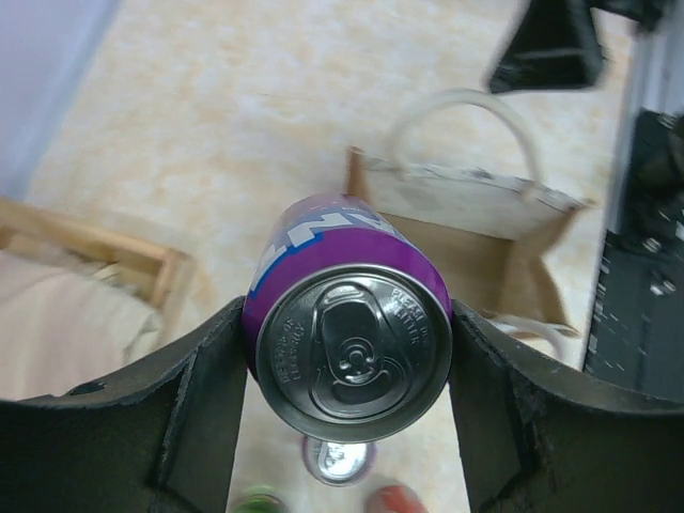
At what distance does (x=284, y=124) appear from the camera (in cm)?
53.9

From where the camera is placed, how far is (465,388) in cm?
11.4

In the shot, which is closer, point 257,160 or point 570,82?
point 570,82

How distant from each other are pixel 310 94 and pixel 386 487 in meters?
0.483

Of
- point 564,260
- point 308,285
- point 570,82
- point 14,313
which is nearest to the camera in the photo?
point 308,285

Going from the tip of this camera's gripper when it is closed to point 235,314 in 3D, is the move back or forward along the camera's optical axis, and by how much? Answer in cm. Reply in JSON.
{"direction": "back", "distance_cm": 2.2}

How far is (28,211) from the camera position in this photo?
0.437 metres

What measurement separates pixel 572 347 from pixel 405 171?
0.302m

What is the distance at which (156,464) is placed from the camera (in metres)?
0.072

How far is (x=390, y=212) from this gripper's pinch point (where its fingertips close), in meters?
0.369

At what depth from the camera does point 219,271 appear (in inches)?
19.50

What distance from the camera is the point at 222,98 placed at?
0.545 metres

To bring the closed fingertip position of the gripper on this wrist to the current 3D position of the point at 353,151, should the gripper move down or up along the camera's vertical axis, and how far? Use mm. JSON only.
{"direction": "up", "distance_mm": 111}

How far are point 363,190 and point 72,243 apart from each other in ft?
1.045

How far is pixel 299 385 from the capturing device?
0.114 meters

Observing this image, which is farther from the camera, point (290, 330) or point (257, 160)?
point (257, 160)

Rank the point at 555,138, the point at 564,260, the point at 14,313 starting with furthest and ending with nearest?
the point at 555,138
the point at 564,260
the point at 14,313

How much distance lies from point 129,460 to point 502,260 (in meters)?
0.495

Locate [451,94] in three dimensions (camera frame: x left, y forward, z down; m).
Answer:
(-0.070, 0.280, -0.110)

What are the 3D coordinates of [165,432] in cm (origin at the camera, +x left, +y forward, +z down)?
(3.3, 7.5, 3.2)

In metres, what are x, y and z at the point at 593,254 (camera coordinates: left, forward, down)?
(-0.305, 0.512, -0.003)

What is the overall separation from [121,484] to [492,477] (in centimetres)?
7.5

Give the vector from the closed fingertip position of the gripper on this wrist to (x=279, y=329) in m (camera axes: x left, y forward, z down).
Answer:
(0.019, -0.039, 0.000)

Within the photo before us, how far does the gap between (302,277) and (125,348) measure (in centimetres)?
33.2

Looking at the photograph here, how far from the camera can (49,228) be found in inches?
17.45

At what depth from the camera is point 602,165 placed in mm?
539

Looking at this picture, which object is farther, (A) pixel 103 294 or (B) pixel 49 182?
(B) pixel 49 182
